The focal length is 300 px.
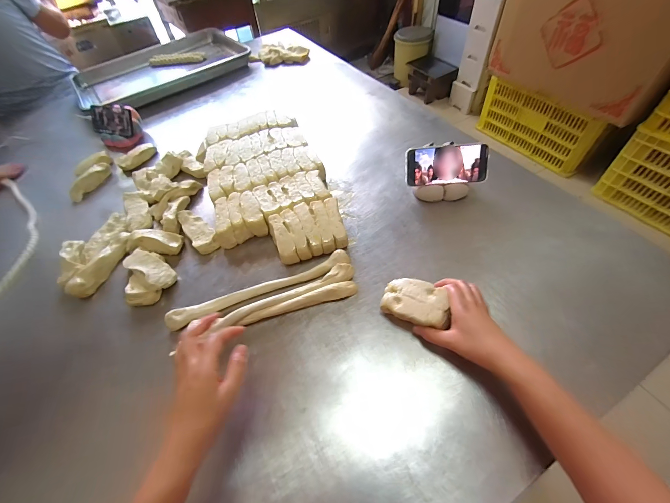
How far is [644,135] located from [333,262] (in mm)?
1597

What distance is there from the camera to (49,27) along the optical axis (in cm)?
112.1

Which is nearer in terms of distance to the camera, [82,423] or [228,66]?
[82,423]

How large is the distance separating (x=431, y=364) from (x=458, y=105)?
2100 mm

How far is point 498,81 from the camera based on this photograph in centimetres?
163.7

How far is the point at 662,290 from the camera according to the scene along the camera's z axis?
0.46m

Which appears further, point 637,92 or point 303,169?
point 637,92

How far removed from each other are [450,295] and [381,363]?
0.459 feet

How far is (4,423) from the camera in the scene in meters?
0.61

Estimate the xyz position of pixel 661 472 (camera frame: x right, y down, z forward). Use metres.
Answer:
(0.963, 0.650, 0.877)

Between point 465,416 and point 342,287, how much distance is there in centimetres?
24.1

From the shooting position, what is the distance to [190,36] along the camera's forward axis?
1330 mm

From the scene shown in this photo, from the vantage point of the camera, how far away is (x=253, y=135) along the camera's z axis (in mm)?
739

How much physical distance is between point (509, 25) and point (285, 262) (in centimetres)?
167.9

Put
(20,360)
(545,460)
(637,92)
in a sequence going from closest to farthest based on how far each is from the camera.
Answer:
(545,460) → (20,360) → (637,92)

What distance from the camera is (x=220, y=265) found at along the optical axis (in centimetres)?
55.8

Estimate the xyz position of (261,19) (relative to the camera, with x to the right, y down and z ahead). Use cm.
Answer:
(-50.3, -159.0, 203.7)

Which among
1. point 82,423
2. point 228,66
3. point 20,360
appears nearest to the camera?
point 82,423

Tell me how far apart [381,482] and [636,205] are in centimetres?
177.3

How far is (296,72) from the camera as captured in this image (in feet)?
3.45

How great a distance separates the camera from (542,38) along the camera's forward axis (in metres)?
1.34

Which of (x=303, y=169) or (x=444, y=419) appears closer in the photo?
(x=444, y=419)

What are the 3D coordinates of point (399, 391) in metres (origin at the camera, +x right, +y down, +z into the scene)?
(0.090, 0.194, 0.411)
